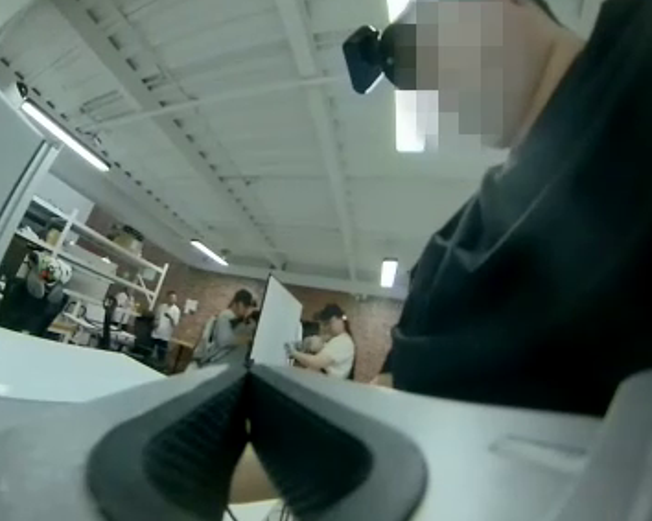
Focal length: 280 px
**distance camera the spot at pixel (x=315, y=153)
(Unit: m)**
About 2.46 metres.

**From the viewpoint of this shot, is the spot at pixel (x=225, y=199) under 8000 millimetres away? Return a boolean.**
True

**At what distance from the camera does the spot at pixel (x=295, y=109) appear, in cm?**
About 197 centimetres.

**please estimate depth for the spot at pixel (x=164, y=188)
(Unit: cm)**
About 329 centimetres.

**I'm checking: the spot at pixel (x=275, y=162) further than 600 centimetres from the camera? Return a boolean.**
False

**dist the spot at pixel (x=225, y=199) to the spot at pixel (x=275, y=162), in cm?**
About 93 centimetres.

